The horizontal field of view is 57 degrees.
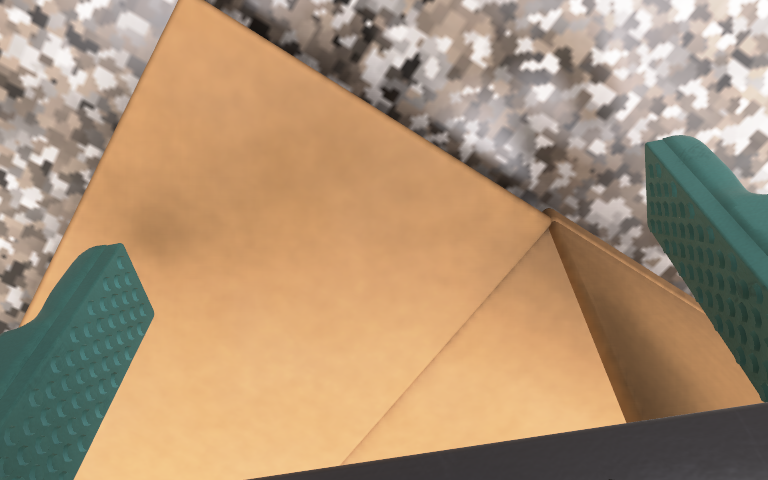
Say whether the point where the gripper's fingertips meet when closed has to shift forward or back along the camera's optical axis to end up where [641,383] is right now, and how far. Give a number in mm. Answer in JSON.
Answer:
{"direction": "back", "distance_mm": 26}

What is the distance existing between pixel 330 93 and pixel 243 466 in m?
0.121

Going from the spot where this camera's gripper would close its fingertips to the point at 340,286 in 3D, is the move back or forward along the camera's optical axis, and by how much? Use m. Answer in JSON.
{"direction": "forward", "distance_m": 0.030}

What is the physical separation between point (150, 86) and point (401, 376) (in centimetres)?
10.0

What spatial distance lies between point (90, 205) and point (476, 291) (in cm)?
9.8

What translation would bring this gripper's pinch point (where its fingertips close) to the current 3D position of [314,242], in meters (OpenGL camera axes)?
(-0.017, -0.002, -0.024)

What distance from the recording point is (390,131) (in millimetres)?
162

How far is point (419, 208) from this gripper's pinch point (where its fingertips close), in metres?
0.022

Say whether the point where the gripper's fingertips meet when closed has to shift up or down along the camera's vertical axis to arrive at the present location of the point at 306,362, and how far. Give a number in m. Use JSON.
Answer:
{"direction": "down", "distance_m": 0.035}

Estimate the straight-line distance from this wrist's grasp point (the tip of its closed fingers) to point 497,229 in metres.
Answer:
0.036

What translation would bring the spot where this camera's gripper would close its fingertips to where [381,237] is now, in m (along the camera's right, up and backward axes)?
(0.000, -0.001, -0.023)

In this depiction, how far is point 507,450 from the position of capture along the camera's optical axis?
0.209ft

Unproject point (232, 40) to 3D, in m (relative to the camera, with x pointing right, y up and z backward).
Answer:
(-0.033, 0.043, -0.152)

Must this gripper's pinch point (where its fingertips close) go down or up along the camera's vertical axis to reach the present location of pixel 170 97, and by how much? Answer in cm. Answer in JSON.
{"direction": "up", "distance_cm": 3.1}

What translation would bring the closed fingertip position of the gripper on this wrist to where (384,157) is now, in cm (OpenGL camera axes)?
(0.0, 1.8, -1.2)

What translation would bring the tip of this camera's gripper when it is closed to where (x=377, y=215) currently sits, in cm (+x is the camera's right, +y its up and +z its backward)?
(-0.1, 0.5, -2.0)

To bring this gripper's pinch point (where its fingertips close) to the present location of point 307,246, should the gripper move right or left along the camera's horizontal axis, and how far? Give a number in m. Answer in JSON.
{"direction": "left", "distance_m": 0.019}

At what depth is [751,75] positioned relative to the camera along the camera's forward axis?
0.166 m

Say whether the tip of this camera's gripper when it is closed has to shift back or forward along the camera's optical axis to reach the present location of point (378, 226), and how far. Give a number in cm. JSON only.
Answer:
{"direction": "forward", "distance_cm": 2.1}

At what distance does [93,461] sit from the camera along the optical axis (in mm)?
215
